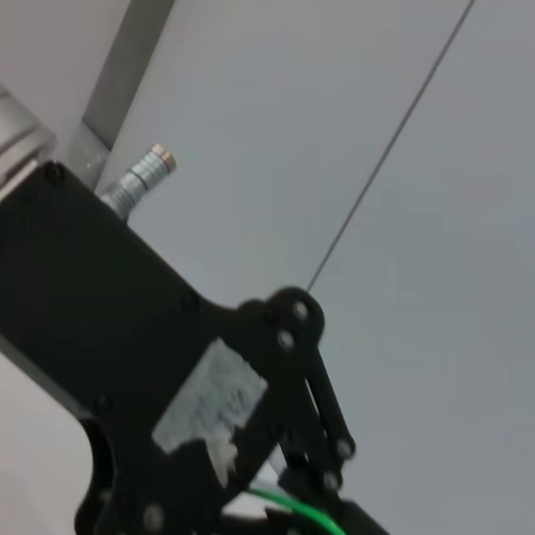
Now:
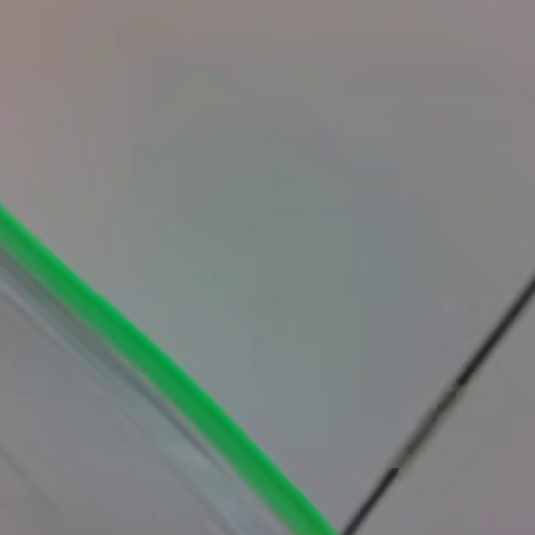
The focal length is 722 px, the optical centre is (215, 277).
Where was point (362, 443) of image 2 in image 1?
out of view
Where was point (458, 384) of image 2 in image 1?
out of view
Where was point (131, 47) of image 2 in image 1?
out of view
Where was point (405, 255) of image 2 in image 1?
out of view
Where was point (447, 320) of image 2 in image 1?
out of view
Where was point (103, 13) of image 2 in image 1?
[509, 272]
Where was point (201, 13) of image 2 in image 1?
out of view
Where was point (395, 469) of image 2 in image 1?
out of view
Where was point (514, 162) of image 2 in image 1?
out of view
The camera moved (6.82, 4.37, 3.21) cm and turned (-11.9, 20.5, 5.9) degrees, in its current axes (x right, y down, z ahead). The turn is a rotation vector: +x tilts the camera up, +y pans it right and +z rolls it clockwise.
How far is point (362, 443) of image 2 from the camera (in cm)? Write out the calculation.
Same point in image 1: out of view, so can't triangulate
Estimated depth ≈ 34.4 cm
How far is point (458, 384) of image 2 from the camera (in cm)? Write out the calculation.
Same point in image 1: out of view, so can't triangulate
Estimated depth ≈ 31.8 cm
